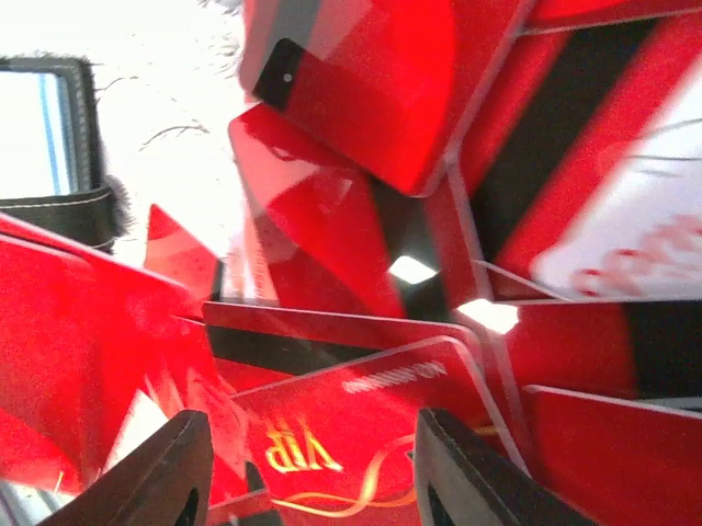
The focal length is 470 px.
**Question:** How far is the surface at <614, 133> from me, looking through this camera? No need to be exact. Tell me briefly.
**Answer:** The surface at <614, 133> sits about 7 cm away.

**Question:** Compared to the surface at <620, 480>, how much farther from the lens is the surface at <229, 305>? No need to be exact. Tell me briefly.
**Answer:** I'd say 5 cm.

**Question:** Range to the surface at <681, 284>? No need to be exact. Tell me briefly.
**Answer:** Its depth is about 7 cm.

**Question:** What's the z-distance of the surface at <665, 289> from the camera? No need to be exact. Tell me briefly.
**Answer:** 7 cm from the camera.

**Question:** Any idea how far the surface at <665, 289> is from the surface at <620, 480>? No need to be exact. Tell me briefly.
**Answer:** 3 cm or so.

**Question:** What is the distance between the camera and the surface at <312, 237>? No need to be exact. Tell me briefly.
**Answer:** About 11 cm from the camera.

